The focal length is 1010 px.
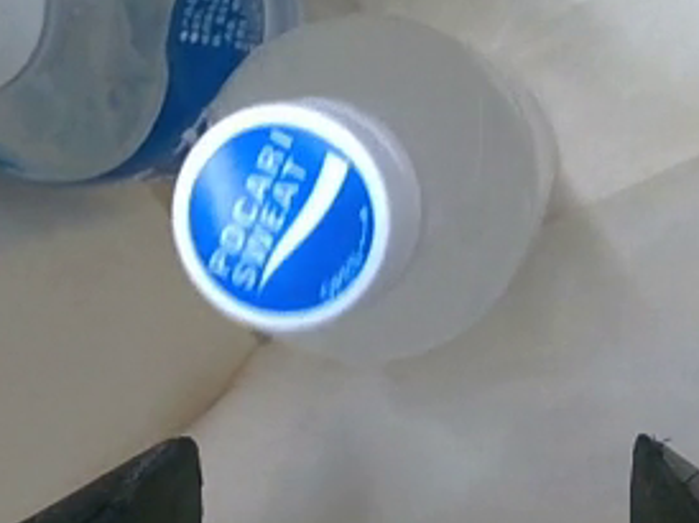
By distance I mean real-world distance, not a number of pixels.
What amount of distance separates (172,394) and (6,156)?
0.091m

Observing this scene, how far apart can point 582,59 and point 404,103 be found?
0.170 metres

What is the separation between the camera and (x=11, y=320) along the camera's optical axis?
198mm

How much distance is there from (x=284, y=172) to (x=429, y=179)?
3.4 centimetres

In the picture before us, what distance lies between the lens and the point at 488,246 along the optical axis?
0.180 metres

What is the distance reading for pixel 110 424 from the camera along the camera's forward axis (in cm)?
22.8

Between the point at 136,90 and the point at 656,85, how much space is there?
189 mm

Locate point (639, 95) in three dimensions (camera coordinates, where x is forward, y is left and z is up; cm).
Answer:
(31.6, -9.2, 5.3)

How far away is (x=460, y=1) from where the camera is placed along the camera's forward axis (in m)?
0.325

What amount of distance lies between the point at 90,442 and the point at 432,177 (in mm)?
105

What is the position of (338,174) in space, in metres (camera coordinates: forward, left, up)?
(0.131, 0.001, 0.011)

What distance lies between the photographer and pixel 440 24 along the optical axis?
12.89 inches

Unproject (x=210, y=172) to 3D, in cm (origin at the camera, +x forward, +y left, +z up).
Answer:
(13.4, 1.8, 1.1)

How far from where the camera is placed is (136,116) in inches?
7.32

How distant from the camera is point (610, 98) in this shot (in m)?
0.318

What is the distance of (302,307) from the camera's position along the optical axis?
13.4 cm

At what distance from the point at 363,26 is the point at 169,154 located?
0.047 meters

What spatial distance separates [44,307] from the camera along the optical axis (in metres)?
0.211
